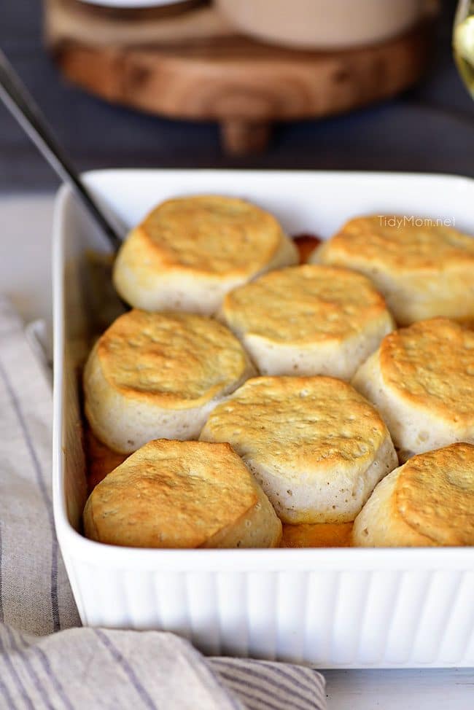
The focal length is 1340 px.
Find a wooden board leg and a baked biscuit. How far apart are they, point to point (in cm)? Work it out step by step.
Wooden board leg: at (245, 135), depth ≈ 82.5 cm
Baked biscuit: at (306, 444), depth ≈ 51.2 cm
Difference across the image ≈ 17.1 cm
Depth difference = 82.5 - 51.2 = 31.3 cm
Distance = √(difference across the image² + depth difference²) = √(17.1² + 31.3²) = 35.7 cm
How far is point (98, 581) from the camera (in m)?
0.465
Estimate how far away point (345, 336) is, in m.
0.562
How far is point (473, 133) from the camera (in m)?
0.874
